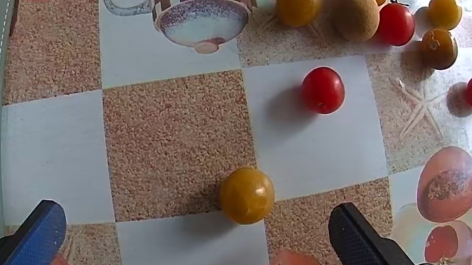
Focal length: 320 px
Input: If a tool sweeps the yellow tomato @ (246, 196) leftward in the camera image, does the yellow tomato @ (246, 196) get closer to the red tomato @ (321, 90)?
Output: no
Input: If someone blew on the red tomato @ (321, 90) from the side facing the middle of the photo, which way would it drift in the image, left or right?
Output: right
